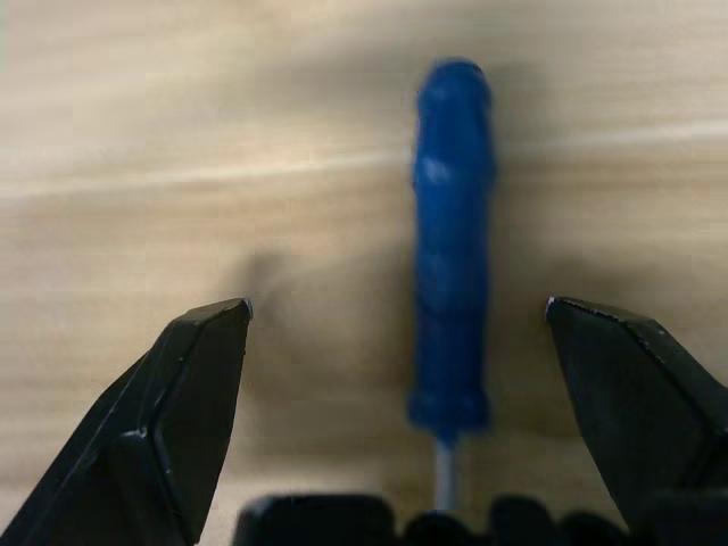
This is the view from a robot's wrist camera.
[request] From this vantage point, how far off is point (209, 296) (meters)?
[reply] about 0.122 m
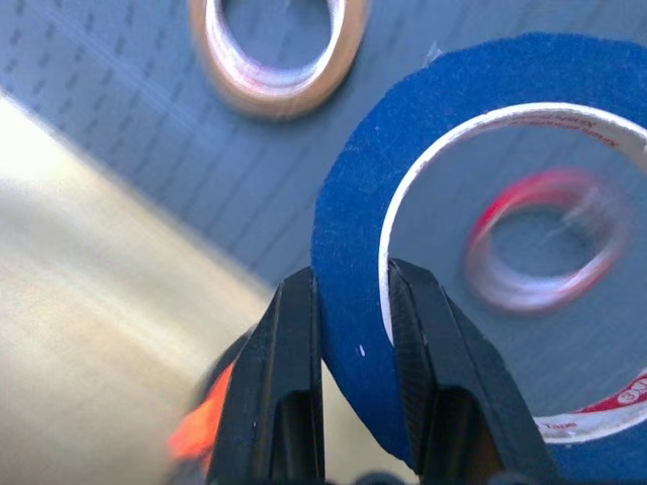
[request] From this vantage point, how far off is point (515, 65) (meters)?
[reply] about 0.097 m
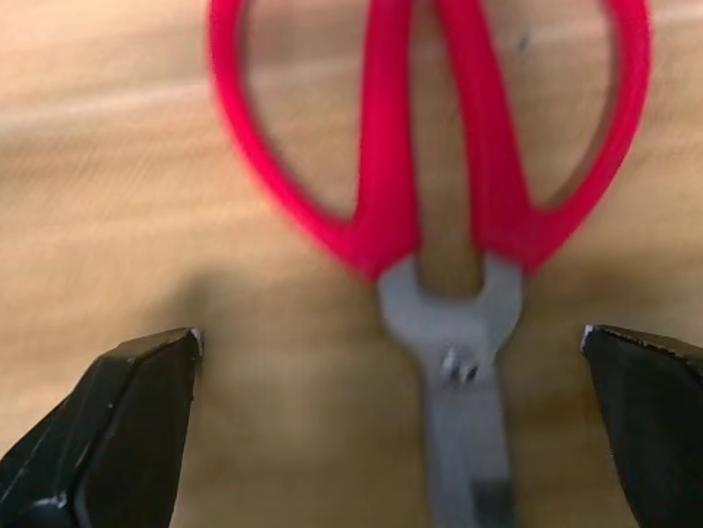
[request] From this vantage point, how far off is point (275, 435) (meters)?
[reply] about 0.104 m
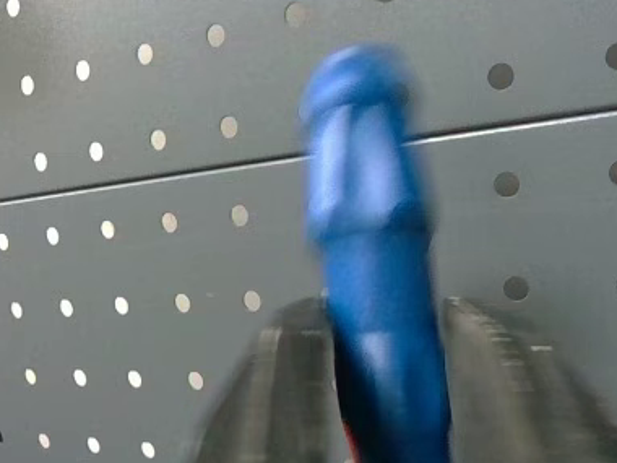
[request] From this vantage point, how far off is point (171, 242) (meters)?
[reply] about 0.200 m
